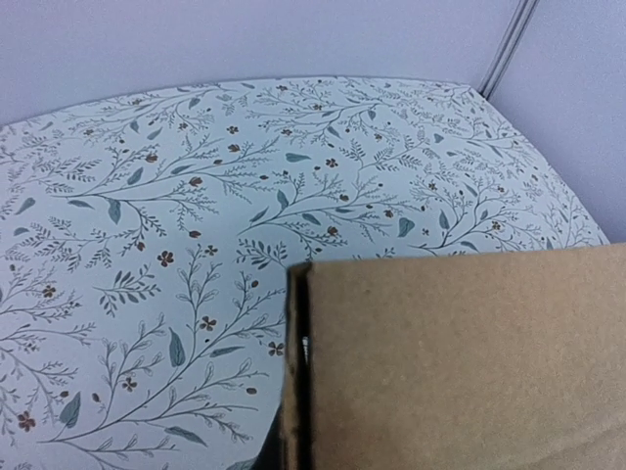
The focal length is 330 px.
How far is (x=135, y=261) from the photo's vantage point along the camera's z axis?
293 mm

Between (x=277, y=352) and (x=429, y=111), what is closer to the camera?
(x=277, y=352)

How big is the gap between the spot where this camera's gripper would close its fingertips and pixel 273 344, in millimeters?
186

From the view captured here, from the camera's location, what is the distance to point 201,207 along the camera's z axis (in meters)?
0.35

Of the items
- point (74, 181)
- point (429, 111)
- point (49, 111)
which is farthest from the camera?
point (429, 111)

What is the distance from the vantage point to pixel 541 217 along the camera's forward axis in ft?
1.47

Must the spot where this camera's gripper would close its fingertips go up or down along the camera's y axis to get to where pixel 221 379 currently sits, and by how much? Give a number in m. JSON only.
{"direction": "down", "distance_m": 0.068}

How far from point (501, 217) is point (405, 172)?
157mm

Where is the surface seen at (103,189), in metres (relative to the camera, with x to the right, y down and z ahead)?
(-0.241, -0.047, 0.337)

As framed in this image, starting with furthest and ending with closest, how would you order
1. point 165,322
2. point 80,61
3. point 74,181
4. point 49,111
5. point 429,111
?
point 429,111 > point 49,111 > point 80,61 > point 74,181 > point 165,322

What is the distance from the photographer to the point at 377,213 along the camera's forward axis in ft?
1.26

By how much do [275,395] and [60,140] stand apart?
43.8 cm

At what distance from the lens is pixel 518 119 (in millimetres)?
673

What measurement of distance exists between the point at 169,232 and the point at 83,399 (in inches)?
7.21

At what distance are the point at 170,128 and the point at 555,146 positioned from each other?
0.76 metres

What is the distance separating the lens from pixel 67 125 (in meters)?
0.39

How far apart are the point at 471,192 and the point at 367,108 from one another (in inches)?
8.68

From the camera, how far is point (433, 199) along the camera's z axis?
1.371 feet

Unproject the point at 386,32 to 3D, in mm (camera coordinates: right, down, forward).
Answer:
(144, -370, 541)

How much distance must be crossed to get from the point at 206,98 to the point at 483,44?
0.63 meters

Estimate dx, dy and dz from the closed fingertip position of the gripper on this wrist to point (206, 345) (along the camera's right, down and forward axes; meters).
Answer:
(-0.087, 0.044, 0.167)

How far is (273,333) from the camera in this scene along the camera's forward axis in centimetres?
27.6

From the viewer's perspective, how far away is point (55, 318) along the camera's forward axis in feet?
0.78

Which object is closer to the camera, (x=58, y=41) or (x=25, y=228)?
(x=25, y=228)

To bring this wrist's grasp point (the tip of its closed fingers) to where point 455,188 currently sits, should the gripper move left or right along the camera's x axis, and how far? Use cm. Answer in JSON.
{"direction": "right", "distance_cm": 20.6}

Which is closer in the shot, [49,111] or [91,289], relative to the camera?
[91,289]

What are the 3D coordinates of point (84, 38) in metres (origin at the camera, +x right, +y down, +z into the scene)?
(-0.331, -0.281, 0.357)
